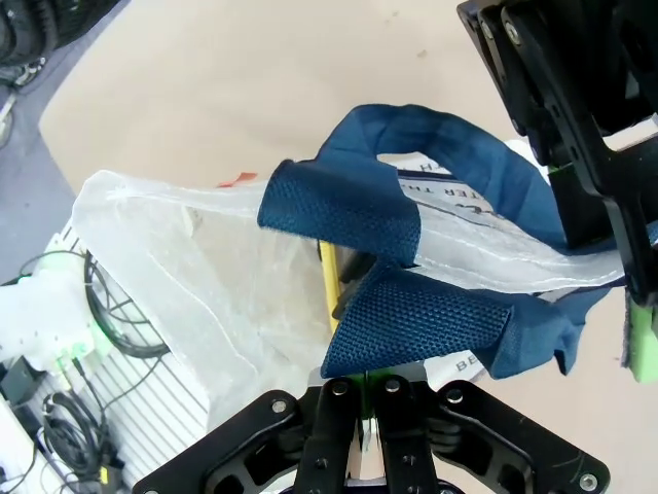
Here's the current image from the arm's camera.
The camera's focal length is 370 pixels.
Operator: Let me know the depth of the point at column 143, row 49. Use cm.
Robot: 44.5
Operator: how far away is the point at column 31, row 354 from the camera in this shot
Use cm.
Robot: 63.5
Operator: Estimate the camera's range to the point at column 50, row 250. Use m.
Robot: 1.010
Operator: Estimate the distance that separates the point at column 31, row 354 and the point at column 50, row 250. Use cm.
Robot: 51.9
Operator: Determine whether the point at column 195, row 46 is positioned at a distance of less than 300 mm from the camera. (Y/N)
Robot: N
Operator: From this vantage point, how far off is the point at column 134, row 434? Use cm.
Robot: 81.1
